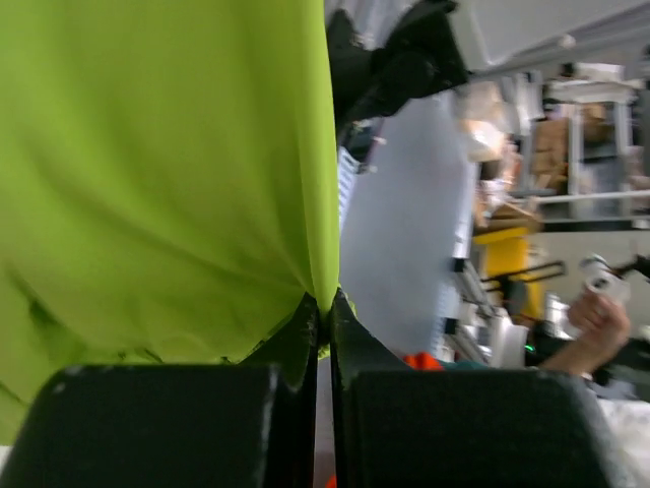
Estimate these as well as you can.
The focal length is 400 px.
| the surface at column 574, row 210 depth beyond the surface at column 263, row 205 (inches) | 105 |
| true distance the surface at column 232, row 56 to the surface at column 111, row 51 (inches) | 2 |
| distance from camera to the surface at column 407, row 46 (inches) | 13 |
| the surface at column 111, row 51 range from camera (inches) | 7 |
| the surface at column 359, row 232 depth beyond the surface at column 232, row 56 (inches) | 12 |
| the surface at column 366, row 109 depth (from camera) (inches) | 15 |
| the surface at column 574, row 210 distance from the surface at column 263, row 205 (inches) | 127 |
